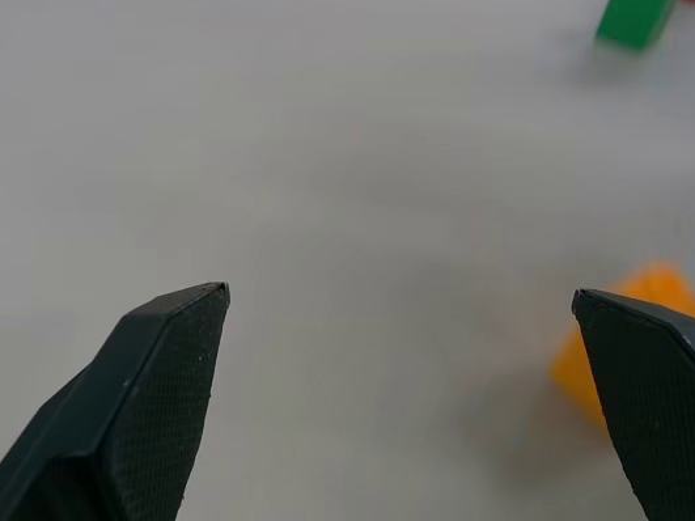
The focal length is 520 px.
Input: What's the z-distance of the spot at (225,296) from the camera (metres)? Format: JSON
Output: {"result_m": 0.104}
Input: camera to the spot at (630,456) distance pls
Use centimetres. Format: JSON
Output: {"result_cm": 7.9}
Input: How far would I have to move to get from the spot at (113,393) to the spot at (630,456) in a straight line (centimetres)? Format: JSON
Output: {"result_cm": 7.6}
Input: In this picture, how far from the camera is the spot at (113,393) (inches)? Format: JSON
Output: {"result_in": 2.4}
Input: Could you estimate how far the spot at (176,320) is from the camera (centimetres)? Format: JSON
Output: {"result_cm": 7.5}
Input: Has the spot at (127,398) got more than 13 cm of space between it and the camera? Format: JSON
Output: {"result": false}
